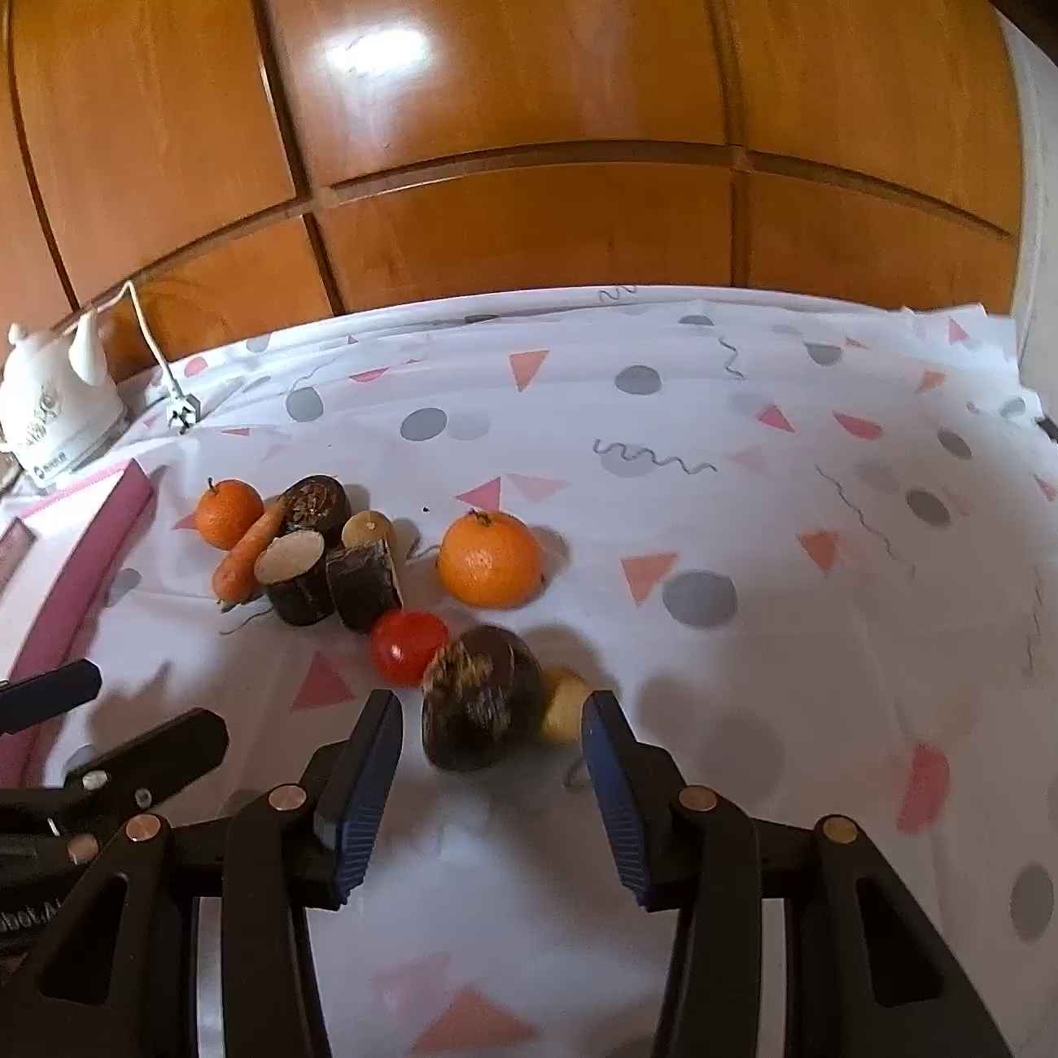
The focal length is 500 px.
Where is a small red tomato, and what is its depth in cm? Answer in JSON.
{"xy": [404, 637], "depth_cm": 16.7}
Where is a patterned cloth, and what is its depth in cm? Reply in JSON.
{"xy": [833, 570], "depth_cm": 17.8}
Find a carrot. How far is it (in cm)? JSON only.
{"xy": [232, 582], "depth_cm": 20.9}
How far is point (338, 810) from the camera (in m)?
0.07
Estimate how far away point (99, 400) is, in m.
0.40
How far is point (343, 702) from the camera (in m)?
0.17
